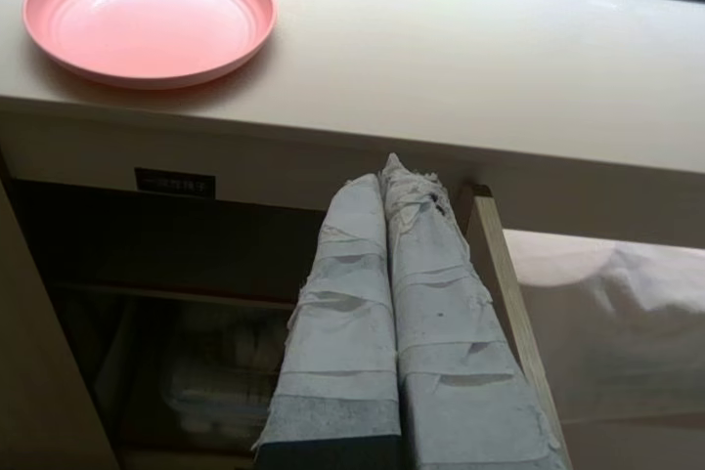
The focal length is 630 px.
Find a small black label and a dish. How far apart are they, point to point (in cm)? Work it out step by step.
Small black label: at (175, 183), depth ~ 52.4 cm
Dish: at (150, 14), depth ~ 51.9 cm
Difference across the image ~ 14.2 cm
Depth difference = 52.4 - 51.9 = 0.5 cm
Total distance = sqrt(difference across the image**2 + depth difference**2) = sqrt(14.2**2 + 0.5**2) = 14.2 cm
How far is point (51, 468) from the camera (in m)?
1.082
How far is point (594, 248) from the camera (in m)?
0.784
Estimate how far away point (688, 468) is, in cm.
103.1
